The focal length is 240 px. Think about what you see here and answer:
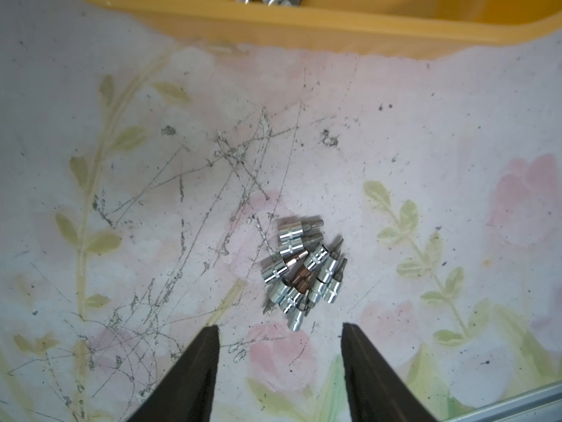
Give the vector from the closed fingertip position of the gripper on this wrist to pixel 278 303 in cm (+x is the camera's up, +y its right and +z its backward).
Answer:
(-1.9, -0.2, -9.1)

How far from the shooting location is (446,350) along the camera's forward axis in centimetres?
20.6

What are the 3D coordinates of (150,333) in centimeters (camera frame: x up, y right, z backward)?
(-9.6, -11.0, -20.2)

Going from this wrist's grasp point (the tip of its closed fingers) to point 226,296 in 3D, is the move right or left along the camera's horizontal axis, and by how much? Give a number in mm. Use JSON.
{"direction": "left", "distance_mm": 44}

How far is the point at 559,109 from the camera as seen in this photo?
158 mm

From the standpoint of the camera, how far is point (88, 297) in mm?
193

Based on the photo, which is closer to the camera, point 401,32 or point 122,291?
point 401,32

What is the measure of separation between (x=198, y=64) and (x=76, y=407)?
0.984ft

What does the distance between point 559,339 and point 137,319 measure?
356 millimetres

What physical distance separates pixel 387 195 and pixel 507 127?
0.292 ft

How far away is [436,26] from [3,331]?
0.354m

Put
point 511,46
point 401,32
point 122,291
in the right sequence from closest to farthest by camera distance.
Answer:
point 401,32
point 511,46
point 122,291

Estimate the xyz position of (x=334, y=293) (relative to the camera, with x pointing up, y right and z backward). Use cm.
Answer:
(-5.9, 4.1, -18.1)

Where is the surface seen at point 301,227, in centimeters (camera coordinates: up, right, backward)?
(-1.0, 1.4, -16.9)

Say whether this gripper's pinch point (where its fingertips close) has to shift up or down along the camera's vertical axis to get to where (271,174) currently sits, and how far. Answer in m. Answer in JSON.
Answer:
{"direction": "up", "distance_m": 0.073}

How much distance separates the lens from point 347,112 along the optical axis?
6.23 inches

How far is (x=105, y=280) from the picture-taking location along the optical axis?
0.621 feet

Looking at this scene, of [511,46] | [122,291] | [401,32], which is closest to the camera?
[401,32]

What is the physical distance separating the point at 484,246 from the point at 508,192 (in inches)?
1.58

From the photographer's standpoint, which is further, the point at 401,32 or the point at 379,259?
the point at 379,259

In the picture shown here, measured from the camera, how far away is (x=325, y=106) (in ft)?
0.516

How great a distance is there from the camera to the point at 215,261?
185 millimetres

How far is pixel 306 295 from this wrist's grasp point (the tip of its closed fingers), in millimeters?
92

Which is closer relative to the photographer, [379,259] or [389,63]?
[389,63]

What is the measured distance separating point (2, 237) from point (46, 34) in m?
0.143

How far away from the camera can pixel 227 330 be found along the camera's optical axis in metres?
0.201

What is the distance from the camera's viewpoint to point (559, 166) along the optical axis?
16.7 centimetres
